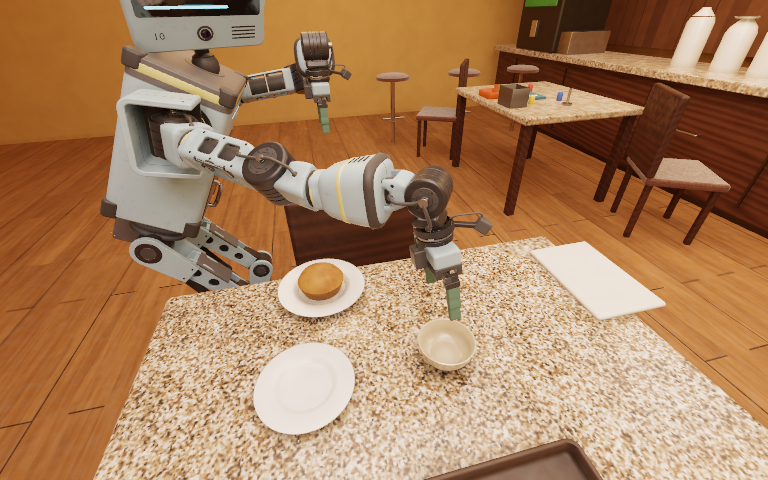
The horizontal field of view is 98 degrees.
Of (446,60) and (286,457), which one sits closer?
(286,457)

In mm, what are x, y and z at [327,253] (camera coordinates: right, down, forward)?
(-169, 40, 1010)

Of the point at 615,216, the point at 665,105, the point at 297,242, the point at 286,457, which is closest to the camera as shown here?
the point at 286,457

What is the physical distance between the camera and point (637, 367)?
0.637m

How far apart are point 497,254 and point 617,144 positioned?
227.2 cm

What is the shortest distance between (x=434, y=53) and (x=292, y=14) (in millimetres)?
2055

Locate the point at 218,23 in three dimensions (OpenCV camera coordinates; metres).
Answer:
(-0.413, -0.541, 0.841)

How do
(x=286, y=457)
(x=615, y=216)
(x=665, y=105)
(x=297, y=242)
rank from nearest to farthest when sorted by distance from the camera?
(x=286, y=457), (x=297, y=242), (x=665, y=105), (x=615, y=216)

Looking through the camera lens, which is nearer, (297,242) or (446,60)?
(297,242)

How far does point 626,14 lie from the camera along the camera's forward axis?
423.5 cm

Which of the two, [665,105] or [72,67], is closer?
[665,105]

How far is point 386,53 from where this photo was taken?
4.880 metres

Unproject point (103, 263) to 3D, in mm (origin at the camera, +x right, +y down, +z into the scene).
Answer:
(-1858, 156, 2233)

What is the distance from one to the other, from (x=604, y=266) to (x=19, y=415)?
223.0 cm

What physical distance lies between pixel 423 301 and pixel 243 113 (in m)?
4.999

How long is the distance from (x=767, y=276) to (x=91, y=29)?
21.843 feet

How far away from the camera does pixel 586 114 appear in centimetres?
227.0

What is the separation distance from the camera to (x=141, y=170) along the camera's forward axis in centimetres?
78.0

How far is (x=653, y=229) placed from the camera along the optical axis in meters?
2.438

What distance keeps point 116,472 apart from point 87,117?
564.3cm

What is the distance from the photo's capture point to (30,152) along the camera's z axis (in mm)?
4123

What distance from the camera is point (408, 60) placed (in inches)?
196.86

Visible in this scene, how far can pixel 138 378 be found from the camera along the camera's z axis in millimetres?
639
